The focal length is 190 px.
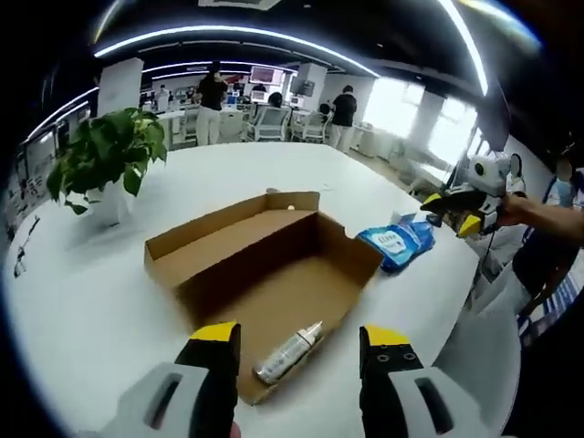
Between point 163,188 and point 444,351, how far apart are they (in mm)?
857

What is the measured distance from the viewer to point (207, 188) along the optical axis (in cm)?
51.9

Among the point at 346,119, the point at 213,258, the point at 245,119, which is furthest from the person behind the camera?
the point at 346,119

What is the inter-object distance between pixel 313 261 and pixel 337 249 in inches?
2.11

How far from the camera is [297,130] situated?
2.939m

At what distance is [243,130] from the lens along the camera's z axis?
2553 millimetres

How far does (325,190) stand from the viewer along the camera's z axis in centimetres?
64.6

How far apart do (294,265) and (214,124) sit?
8.578 ft

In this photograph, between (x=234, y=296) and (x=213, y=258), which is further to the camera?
(x=234, y=296)

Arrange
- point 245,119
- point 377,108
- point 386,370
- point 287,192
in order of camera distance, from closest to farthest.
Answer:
point 386,370, point 287,192, point 245,119, point 377,108

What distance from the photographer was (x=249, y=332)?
9.74 inches

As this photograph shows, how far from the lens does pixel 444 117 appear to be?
2.782 metres

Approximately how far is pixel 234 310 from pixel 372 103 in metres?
5.630

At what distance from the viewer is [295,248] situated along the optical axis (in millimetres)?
369

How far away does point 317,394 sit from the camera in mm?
196

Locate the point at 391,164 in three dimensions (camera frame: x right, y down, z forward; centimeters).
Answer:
(223.6, -181.7, 416.1)

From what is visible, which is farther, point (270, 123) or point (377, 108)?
point (377, 108)

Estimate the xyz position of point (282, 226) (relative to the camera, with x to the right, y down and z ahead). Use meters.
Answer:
(-0.030, -0.018, 0.310)

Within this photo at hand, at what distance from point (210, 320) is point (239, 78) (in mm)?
6528

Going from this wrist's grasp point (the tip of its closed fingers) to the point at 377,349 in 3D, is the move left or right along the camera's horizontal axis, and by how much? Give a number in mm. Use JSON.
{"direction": "right", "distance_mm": 40}

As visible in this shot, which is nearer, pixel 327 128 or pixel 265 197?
pixel 265 197

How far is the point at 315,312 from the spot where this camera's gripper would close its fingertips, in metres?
0.186

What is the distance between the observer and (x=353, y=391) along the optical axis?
20.3 cm

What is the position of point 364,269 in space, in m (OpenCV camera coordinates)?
(0.115, 0.058, 0.333)

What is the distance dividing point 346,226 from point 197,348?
1.549 feet

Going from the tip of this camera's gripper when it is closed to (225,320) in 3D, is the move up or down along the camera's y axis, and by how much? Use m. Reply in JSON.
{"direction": "down", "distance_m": 0.073}

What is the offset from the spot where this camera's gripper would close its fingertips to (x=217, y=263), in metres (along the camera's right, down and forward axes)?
(-0.105, -0.018, 0.105)
